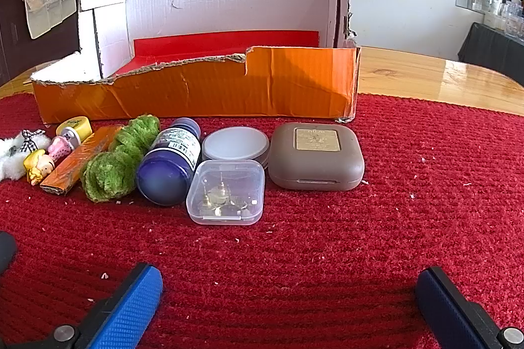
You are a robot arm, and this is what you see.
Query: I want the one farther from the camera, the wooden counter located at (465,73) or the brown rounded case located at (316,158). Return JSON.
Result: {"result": "wooden counter"}
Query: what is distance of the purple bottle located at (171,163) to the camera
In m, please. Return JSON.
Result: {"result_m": 0.133}
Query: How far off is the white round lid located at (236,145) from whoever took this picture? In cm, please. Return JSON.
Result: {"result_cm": 16.7}
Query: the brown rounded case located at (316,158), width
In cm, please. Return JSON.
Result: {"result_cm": 4.7}
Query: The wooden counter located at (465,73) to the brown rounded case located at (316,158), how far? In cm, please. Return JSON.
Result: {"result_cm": 39.3}
